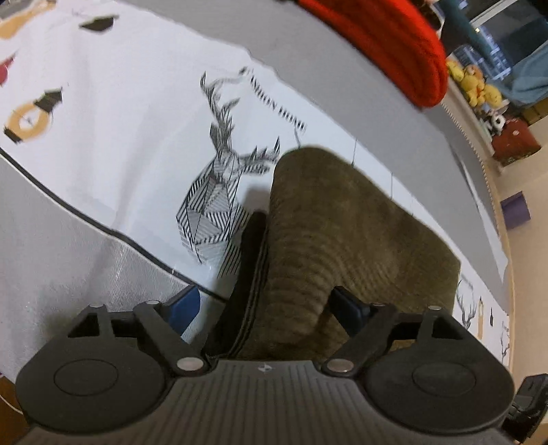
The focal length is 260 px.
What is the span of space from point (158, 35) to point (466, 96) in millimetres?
1651

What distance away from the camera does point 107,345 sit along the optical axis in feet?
0.194

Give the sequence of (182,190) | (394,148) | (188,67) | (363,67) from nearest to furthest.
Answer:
(182,190) < (188,67) < (394,148) < (363,67)

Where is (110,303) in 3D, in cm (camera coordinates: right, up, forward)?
(-12.1, -5.9, 16.2)

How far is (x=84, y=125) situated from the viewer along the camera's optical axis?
0.191m

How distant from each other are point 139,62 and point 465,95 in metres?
1.689

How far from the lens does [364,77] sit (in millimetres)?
570

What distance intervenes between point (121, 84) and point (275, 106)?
0.691ft

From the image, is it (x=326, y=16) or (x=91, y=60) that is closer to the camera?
(x=91, y=60)

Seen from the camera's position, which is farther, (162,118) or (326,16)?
(326,16)

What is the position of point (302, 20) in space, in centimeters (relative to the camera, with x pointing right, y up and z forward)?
(9.5, 58.3, 53.8)

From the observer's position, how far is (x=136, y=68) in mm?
236

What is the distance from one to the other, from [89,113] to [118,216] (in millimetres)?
124

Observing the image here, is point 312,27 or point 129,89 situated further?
point 312,27

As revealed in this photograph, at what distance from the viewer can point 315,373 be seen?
0.187 feet

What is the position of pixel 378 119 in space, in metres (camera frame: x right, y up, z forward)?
(0.254, 0.247, 0.509)

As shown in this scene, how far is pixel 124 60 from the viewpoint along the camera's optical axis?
0.230m

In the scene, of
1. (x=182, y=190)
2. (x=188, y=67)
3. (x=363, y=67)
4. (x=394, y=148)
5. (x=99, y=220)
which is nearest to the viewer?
(x=99, y=220)

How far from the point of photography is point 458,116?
3.517ft

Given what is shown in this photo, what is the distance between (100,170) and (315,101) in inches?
13.87

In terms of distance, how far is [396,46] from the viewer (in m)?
0.550

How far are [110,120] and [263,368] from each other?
0.262 metres

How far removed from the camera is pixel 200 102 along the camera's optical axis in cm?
27.0
